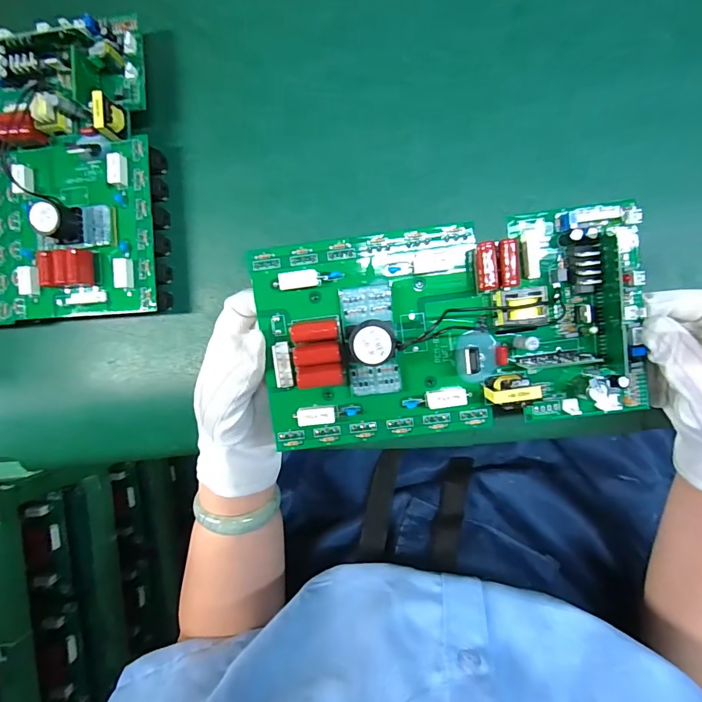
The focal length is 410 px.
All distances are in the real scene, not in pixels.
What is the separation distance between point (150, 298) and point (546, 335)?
0.286 metres

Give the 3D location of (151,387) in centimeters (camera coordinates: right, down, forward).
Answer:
(-17.2, 3.1, 35.6)

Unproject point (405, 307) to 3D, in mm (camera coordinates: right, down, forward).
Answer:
(33, -27, 251)

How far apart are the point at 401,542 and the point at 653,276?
0.980 feet

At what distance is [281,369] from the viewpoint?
0.253m

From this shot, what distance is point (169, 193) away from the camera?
0.350 meters

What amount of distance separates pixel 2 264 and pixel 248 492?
0.273 metres

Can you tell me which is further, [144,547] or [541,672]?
[144,547]

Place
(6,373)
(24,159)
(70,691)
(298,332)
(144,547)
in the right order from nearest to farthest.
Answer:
(298,332), (24,159), (6,373), (70,691), (144,547)

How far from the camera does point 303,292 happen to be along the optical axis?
253 mm

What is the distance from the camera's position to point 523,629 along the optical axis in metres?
0.276

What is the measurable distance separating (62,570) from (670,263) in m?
0.676

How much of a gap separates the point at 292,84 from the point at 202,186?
0.356 feet

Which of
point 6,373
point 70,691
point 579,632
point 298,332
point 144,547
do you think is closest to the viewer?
point 298,332

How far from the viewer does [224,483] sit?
0.299 m

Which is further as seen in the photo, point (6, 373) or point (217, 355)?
point (6, 373)

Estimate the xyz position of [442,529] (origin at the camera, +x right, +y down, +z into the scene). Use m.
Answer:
(0.084, 0.165, 0.382)

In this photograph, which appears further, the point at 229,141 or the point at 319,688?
the point at 229,141

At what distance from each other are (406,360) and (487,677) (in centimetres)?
19.3

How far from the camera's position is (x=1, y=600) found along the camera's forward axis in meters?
0.376

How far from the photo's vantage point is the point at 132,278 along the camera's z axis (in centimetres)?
32.1

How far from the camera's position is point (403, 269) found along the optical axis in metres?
0.247

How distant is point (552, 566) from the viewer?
387 mm
